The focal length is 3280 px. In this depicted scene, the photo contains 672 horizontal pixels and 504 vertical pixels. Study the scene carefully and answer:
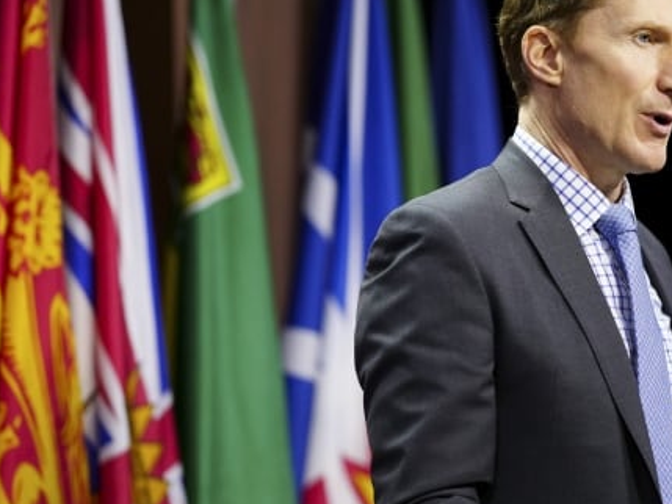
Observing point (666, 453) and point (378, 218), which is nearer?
point (666, 453)

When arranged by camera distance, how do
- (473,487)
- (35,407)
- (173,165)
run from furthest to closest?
(173,165) > (35,407) > (473,487)

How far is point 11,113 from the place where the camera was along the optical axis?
672cm

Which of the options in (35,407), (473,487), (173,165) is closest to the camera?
(473,487)

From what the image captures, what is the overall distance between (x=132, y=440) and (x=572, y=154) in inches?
117

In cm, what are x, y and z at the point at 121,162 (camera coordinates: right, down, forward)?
(-47, -20, 713)

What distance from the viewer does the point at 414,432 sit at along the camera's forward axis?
3705 mm

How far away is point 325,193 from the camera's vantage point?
8039 mm

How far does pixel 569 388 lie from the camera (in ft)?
12.5

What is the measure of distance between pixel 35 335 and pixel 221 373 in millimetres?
891

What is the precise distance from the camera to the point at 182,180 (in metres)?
7.59

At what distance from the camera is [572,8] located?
423 centimetres

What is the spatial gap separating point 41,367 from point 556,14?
8.45ft

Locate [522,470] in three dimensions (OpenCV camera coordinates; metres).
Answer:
(0.22, 0.25, 3.81)

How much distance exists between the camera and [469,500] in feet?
12.0

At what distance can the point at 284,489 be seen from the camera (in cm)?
751

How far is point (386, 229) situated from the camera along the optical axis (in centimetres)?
401

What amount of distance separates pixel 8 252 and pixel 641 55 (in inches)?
107

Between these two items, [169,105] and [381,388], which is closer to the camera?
[381,388]

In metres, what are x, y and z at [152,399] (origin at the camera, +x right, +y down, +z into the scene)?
(-0.40, 0.32, 7.08)

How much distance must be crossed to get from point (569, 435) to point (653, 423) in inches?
8.5

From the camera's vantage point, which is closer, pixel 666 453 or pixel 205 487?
pixel 666 453

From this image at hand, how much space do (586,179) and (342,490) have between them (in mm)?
3700
